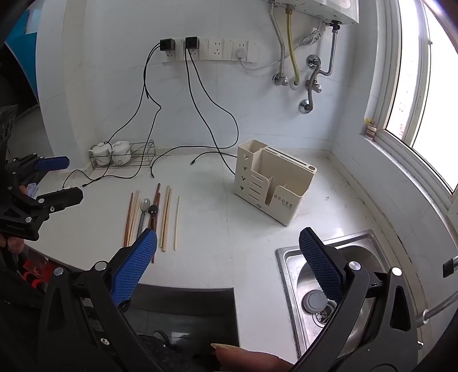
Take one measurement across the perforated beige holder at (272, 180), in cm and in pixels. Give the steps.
Physical span ≈ 17.6 cm
Opposite edges: (254, 205), (281, 151)
Apparent span = sqrt((281 - 254)^2 + (205 - 151)^2) = 60 px
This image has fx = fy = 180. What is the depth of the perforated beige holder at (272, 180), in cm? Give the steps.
Depth = focal length * physical span / apparent span = 180 * 17.6 / 60 = 52.8 cm
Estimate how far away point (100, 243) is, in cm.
38.0
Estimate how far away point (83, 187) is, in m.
0.545
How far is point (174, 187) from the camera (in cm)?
58.6
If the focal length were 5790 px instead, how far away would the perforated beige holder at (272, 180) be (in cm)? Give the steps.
Depth = focal length * physical span / apparent span = 5790 * 17.6 / 60 = 1698.4 cm
